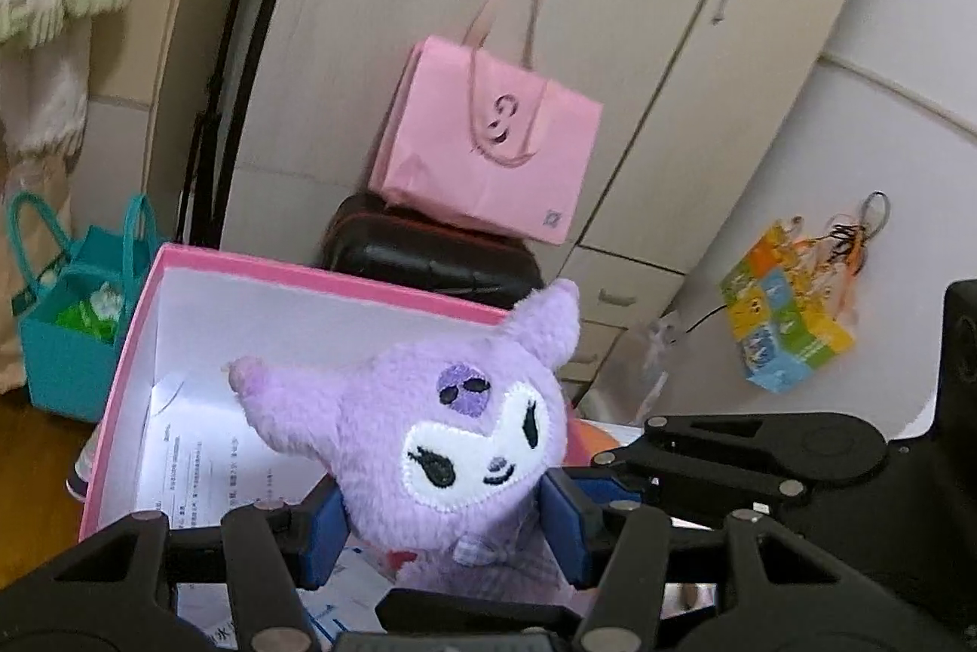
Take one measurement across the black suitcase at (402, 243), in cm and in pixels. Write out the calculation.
True span: about 35.0 cm
Edges: (328, 227), (540, 273)
Span in the image = sqrt((540 - 328)^2 + (273 - 227)^2) = 217 px
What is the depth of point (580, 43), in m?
0.830
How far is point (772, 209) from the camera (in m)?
1.034
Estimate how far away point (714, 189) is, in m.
1.086
